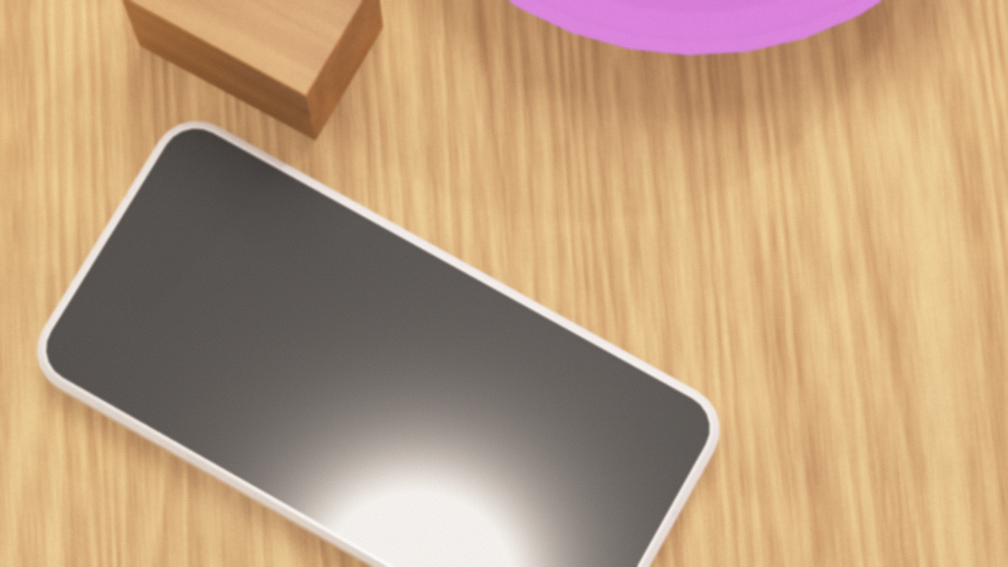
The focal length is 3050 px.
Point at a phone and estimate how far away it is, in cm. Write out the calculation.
Position in the image: (366, 375)
Edge pixels: (99, 238), (659, 548)
Apparent size = sqrt((659 - 99)**2 + (548 - 238)**2) = 640 px
Actual size ~ 14.3 cm
Depth = focal length * actual size / apparent size = 3050 * 14.3 / 640 = 68.1 cm
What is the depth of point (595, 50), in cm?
70.5
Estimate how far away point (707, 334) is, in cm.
68.9
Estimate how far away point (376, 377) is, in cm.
67.8
